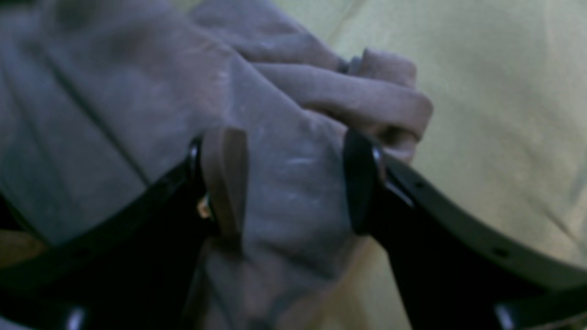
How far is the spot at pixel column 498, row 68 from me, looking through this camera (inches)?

That's 6 inches.

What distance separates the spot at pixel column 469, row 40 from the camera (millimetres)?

Approximately 163 millimetres.

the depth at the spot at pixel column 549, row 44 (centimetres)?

Roughly 16 centimetres.

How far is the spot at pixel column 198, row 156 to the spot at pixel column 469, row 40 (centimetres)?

That's roughly 18 centimetres.

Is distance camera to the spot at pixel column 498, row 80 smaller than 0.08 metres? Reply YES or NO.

NO

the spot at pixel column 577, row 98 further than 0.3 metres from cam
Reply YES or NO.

NO

